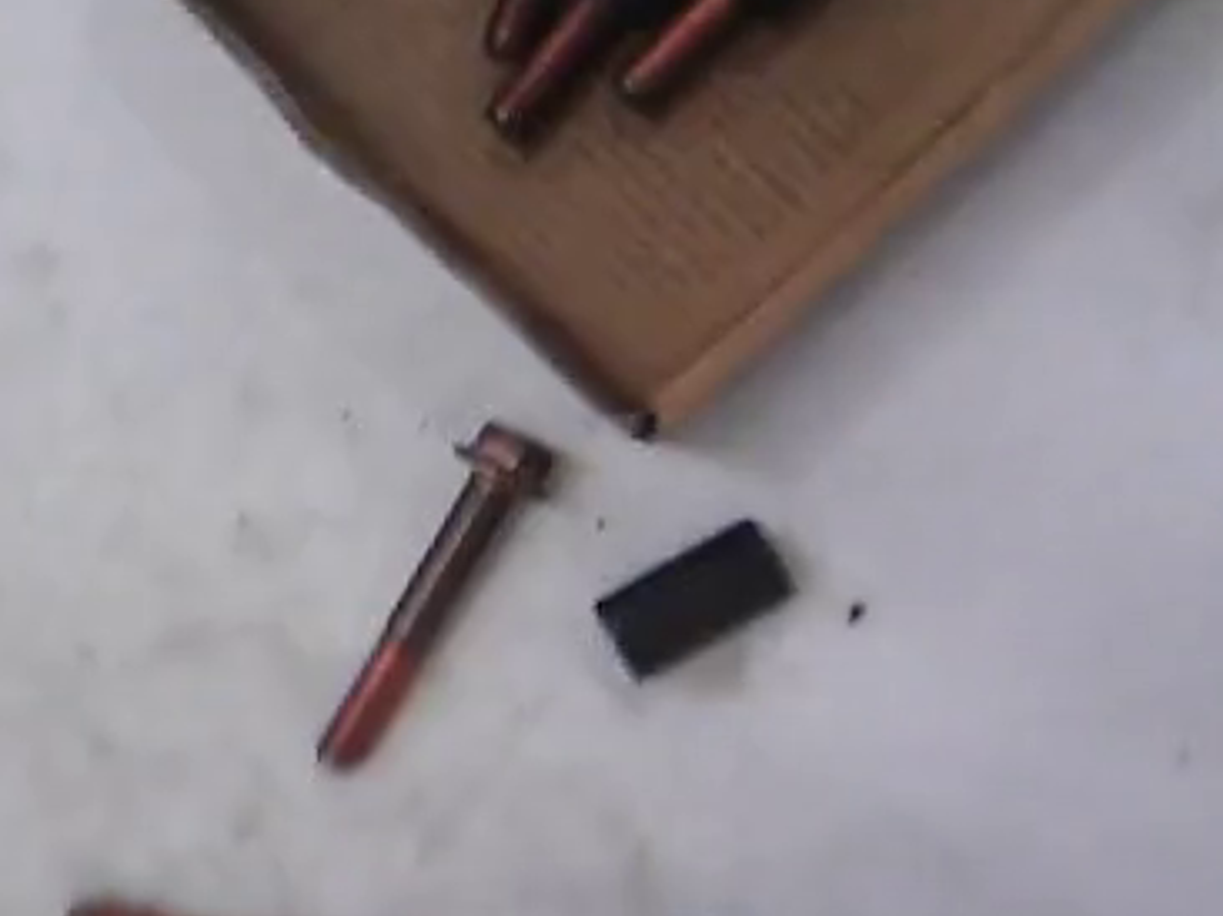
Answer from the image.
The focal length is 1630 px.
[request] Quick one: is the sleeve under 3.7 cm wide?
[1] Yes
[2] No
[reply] 1
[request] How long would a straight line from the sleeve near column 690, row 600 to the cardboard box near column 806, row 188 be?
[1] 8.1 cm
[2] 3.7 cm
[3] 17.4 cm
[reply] 1
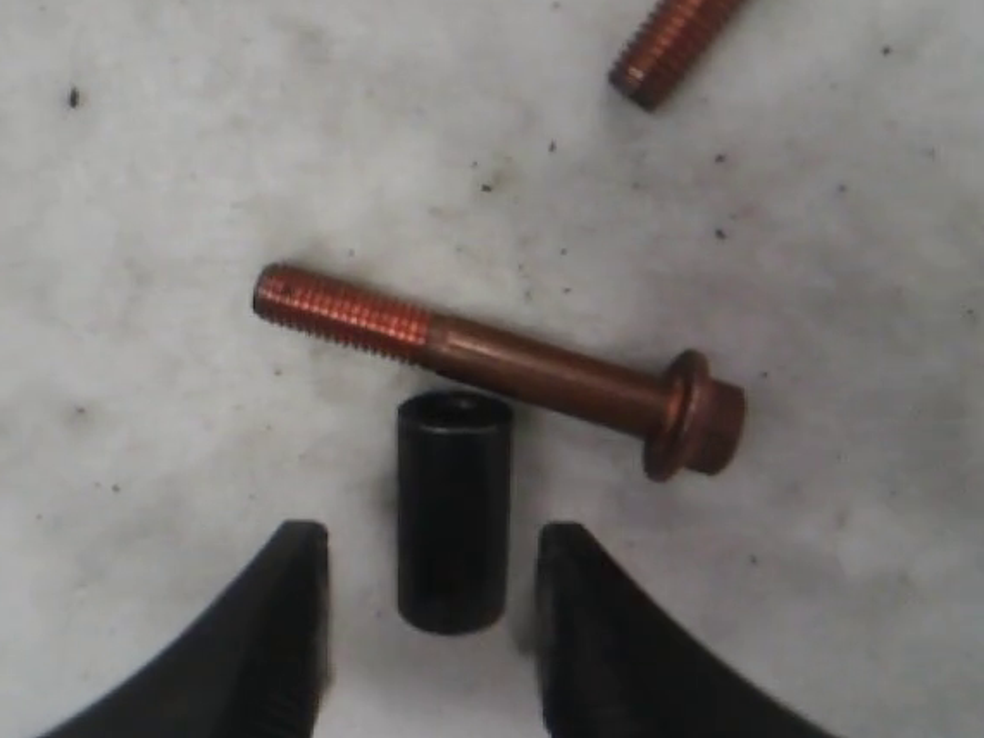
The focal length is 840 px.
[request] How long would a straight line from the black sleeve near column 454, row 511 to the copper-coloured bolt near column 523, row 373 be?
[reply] 2.3 cm
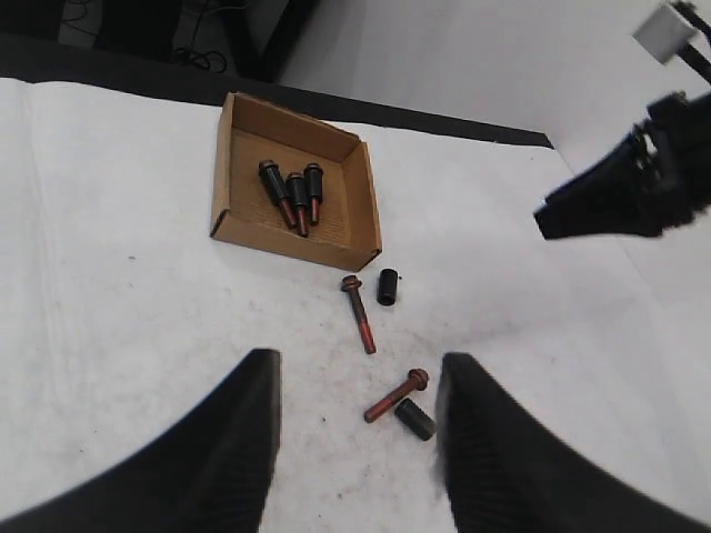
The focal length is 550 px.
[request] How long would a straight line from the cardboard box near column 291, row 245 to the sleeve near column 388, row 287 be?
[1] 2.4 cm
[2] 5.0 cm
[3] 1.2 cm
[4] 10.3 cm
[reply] 4
